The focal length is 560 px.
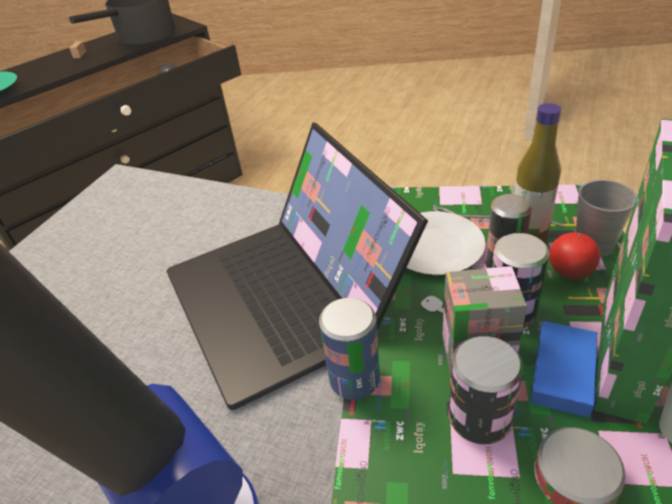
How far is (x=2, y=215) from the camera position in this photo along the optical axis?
5.626ft

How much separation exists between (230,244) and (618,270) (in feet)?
1.920

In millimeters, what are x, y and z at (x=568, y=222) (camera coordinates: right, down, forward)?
(383, -49, 921)

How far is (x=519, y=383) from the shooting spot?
585 mm

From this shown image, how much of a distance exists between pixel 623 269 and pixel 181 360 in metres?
0.582

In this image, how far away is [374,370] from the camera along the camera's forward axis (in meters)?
0.681

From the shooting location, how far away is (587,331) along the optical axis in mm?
716

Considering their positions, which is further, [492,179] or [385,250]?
[492,179]

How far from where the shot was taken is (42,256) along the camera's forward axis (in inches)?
38.92

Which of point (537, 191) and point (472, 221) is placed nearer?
point (537, 191)

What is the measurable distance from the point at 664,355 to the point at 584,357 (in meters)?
0.126

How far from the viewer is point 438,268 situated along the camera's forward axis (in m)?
0.851

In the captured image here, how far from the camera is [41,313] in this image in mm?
330

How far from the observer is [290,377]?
72.5 centimetres

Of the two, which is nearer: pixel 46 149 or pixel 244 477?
pixel 244 477

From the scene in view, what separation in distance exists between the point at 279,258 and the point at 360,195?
0.196m

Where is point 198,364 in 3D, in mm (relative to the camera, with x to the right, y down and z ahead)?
(-190, 155, 773)
